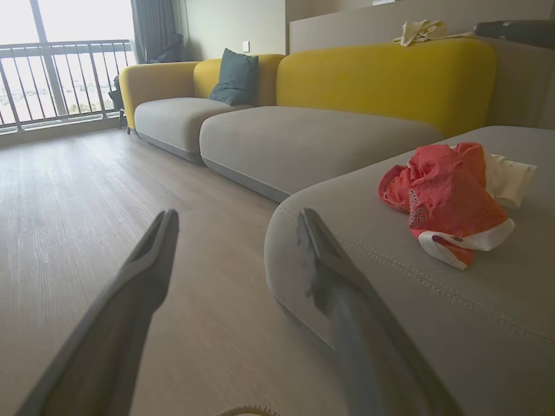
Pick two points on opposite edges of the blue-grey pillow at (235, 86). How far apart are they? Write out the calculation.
Physical size ≈ 31.9 cm
Opposite edges: (230, 104), (246, 55)
Apparent size = √((246 - 230)² + (104 - 55)²) = 52 px
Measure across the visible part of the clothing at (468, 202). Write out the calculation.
Physical size ≈ 16.5 cm
Opposite edges: (422, 147), (501, 242)
Apparent size = √((501 - 422)² + (242 - 147)²) = 124 px
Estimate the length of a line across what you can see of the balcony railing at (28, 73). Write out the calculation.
Physical size ≈ 72.9 cm
Opposite edges: (26, 43), (32, 124)
Apparent size = √((32 - 26)² + (124 - 43)²) = 81 px
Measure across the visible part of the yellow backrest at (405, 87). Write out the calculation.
Physical size ≈ 102.9 cm
Opposite edges: (276, 87), (492, 87)
Apparent size = 492 - 276 = 216 px
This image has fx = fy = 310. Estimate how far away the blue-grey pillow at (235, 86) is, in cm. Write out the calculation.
Depth = focal length × physical size / apparent size = 310 × 31.9 / 52 = 190.2 cm
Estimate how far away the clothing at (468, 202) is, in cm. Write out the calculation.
Depth = focal length × physical size / apparent size = 310 × 16.5 / 124 = 41.2 cm
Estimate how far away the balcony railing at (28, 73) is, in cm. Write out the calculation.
Depth = focal length × physical size / apparent size = 310 × 72.9 / 81 = 279.0 cm
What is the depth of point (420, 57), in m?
1.183
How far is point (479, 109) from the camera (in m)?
1.196
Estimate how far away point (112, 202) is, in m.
1.499
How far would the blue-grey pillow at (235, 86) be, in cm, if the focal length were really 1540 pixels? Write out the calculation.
Depth = focal length × physical size / apparent size = 1540 × 31.9 / 52 = 944.7 cm
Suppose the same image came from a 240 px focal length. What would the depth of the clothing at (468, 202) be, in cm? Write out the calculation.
Depth = focal length × physical size / apparent size = 240 × 16.5 / 124 = 31.9 cm
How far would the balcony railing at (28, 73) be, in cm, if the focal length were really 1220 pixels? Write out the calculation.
Depth = focal length × physical size / apparent size = 1220 × 72.9 / 81 = 1098.0 cm
